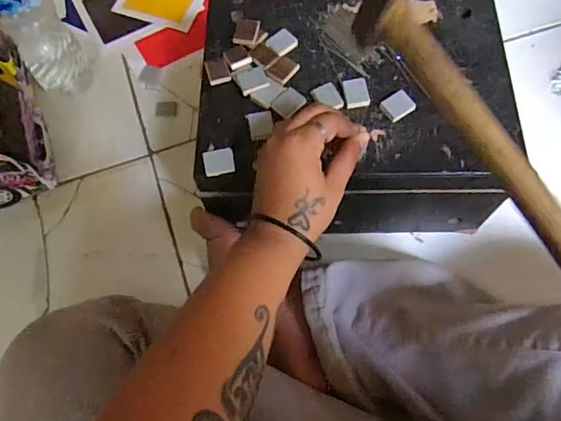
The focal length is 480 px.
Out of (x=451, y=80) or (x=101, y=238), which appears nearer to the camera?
(x=451, y=80)

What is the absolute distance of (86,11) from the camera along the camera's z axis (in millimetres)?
653

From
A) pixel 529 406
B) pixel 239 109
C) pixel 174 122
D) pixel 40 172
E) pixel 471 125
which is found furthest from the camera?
pixel 174 122

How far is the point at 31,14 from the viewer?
0.50 metres

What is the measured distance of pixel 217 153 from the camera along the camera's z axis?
0.40 metres

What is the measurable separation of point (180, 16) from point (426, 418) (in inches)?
21.97

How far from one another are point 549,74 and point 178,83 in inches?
18.03

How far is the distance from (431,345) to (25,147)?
1.402 ft

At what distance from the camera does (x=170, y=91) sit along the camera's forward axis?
0.60 meters

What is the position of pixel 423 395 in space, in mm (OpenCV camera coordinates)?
(116, 150, 389)

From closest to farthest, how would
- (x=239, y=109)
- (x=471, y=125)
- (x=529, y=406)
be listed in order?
(x=471, y=125) → (x=529, y=406) → (x=239, y=109)

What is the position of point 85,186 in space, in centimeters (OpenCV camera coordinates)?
(-22.6, -2.8, 55.5)

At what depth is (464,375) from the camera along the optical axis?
37.7 centimetres

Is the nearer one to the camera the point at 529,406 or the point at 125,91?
the point at 529,406

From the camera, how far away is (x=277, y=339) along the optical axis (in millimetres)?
413

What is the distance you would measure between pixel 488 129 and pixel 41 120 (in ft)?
1.61

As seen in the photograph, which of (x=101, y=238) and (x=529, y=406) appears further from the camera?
(x=101, y=238)

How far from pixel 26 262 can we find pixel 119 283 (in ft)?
0.35

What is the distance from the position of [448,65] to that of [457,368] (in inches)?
9.93

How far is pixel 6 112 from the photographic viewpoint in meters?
0.48

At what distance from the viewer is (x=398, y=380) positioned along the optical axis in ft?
1.30

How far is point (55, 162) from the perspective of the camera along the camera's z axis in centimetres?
53.8

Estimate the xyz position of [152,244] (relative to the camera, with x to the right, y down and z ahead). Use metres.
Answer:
(-0.141, 0.038, 0.524)
